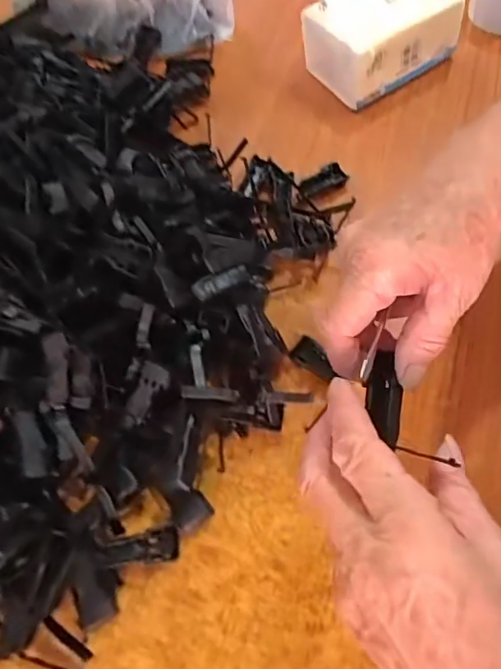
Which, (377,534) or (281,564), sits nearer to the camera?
(377,534)

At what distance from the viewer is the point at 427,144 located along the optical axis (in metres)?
0.442

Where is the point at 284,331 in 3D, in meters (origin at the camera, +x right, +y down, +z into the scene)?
(0.029, -0.004, 0.399)

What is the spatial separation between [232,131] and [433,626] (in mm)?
434

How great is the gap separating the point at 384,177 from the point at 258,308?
178 mm

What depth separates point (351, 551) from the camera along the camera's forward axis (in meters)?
0.203

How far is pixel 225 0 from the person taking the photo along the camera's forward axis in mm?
530

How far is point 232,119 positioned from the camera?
495 millimetres

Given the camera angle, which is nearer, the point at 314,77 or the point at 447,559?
the point at 447,559

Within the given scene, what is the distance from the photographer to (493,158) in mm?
227

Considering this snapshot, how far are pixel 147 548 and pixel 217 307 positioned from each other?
0.155 m

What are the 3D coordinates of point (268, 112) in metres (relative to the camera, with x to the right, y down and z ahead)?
(0.019, -0.224, 0.496)

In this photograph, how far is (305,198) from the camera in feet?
1.402

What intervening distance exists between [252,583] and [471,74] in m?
0.497

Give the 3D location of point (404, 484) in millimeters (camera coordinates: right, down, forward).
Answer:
(61, 57, 200)

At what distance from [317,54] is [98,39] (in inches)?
9.21

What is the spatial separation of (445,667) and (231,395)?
19.3 cm

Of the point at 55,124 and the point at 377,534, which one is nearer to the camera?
the point at 377,534

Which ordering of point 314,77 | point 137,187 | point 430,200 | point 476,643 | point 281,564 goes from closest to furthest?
point 476,643, point 430,200, point 281,564, point 137,187, point 314,77

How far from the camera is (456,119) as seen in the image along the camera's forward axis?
45.9 centimetres

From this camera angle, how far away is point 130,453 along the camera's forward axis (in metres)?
0.363

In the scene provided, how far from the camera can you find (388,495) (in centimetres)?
19.8

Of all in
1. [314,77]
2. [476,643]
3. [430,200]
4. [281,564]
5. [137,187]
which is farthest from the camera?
[314,77]
